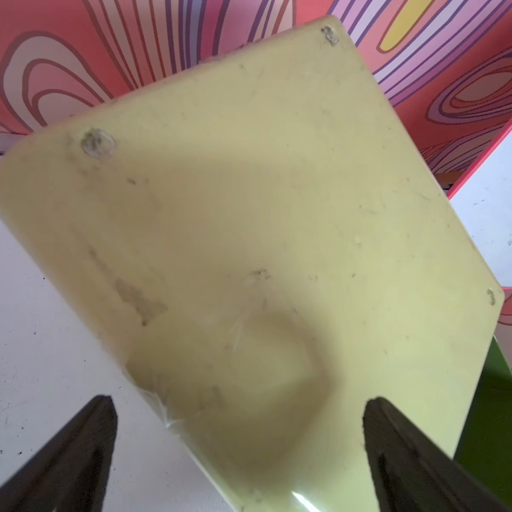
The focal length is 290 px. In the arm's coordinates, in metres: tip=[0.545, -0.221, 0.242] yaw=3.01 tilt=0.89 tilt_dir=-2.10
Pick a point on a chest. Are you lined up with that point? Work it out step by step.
Chest: pixel (257, 244)
Going straight down, the gripper lands at: (247, 415)
Gap right in the image ~ 0.000 m
Gap up in the image ~ 0.053 m
Image right, in the arm's axes = (cos(yaw), sin(yaw)) = (cos(3.01), sin(3.01)) = (-0.991, 0.131)
Image up, in the arm's axes = (-sin(yaw), cos(yaw)) = (-0.131, -0.991)
Move = gap right * image right + gap up * image up = 0.000 * (-0.991, 0.131) + 0.053 * (-0.131, -0.991) = (-0.007, -0.053) m
Target = tip + move = (0.545, -0.221) + (-0.007, -0.053) = (0.538, -0.274) m
Length of the move = sqrt((-0.007)**2 + (-0.053)**2) = 0.053 m
Lined up (within 0.02 m)? 0.053 >= 0.02, so no
